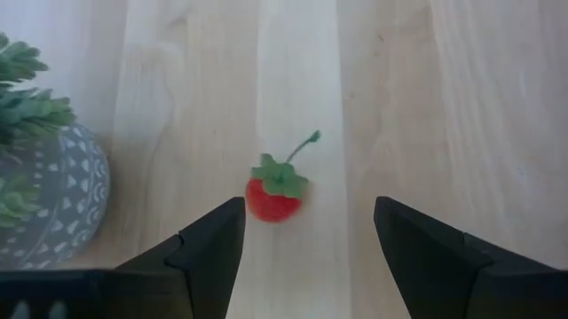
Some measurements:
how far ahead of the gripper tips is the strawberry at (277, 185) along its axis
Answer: 0.027 m
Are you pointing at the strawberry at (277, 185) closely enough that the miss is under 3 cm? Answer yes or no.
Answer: yes
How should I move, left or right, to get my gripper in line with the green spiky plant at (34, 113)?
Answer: left
